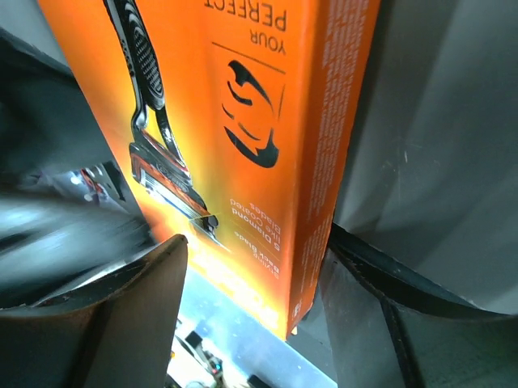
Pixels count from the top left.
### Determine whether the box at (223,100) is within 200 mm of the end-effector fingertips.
yes

